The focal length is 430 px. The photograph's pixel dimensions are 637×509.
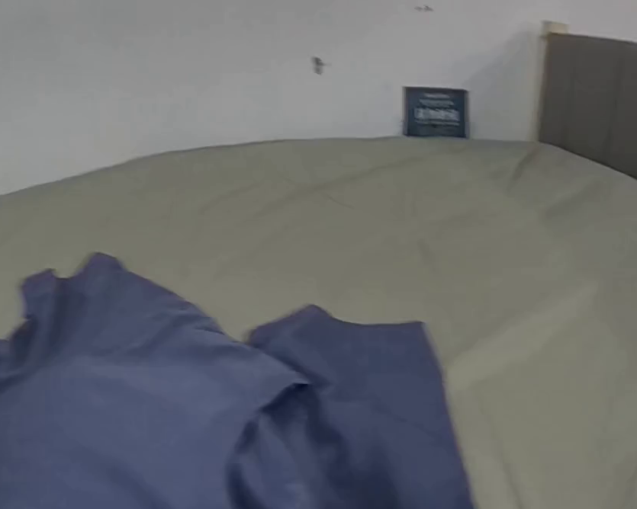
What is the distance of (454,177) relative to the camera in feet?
2.332

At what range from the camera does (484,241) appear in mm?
500

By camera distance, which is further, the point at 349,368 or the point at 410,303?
the point at 410,303

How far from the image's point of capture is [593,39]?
79.6 centimetres

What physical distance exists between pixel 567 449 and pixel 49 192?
1.058 metres

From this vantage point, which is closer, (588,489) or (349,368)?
(588,489)

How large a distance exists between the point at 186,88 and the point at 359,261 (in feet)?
2.720

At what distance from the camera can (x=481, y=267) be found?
0.445m

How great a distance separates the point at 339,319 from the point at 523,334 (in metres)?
0.164

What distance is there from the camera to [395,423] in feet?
0.855

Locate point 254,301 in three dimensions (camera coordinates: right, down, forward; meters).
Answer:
(-0.061, 0.044, 0.409)

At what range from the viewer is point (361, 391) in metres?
0.289

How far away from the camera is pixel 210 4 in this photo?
96.9cm

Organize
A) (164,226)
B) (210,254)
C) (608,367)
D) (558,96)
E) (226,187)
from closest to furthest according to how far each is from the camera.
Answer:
(608,367) → (210,254) → (164,226) → (226,187) → (558,96)

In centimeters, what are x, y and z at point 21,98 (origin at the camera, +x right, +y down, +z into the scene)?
(-79.7, -48.3, 99.2)

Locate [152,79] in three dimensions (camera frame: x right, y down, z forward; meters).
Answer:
(-0.416, -0.470, 1.032)

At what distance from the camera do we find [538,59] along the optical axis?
1.062 m

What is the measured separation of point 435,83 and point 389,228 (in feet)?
2.475

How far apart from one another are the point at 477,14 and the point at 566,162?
50.9 cm

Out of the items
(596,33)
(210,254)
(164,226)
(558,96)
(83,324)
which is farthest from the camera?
(596,33)

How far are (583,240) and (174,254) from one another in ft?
1.680

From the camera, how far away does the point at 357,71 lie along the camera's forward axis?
1082mm

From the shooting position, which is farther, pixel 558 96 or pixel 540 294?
pixel 558 96
